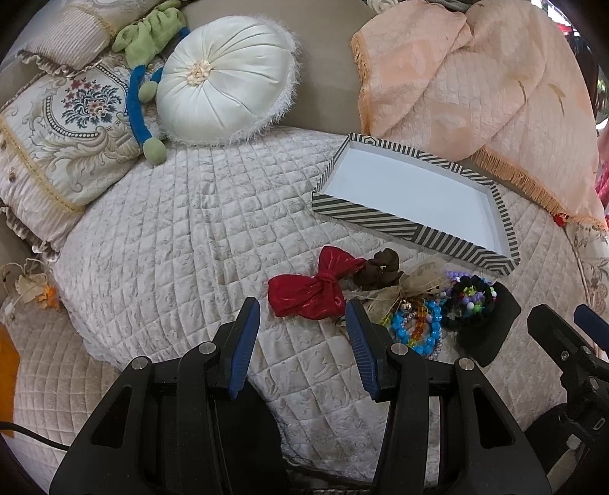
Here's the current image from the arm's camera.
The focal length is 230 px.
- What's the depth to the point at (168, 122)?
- About 45.5 cm.
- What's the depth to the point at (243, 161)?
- About 43.4 cm.
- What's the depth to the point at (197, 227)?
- About 31.4 cm.
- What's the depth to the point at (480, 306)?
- About 20.1 cm.
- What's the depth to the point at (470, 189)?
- About 38.6 cm.
